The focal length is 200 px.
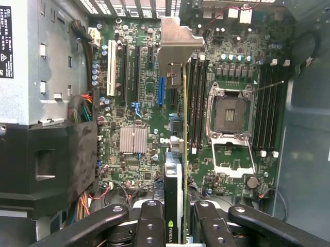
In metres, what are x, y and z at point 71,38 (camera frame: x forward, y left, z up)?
(0.269, 0.125, 0.117)

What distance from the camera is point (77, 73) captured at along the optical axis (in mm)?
296

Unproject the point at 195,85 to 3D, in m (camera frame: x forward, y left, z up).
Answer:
(0.330, -0.050, 0.065)

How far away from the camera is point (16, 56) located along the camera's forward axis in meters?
0.188

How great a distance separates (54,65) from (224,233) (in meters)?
0.246

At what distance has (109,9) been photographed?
29.2cm

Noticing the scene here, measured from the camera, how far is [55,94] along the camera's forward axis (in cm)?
24.2

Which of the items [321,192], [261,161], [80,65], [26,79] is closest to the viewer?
[26,79]

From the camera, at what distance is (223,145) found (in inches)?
13.55

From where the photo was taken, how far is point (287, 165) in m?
0.322

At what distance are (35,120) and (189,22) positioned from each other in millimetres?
260

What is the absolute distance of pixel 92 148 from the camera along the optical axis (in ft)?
0.991

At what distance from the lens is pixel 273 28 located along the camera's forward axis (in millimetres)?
321

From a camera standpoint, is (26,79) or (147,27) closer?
(26,79)

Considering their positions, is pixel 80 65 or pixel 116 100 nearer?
pixel 80 65

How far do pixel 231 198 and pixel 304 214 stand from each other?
0.115 meters

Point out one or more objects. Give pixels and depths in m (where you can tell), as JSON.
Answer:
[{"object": "gpu", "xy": [184, 154]}, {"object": "open CPU socket", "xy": [230, 115], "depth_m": 0.337}]

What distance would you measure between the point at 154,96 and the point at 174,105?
3.6 centimetres
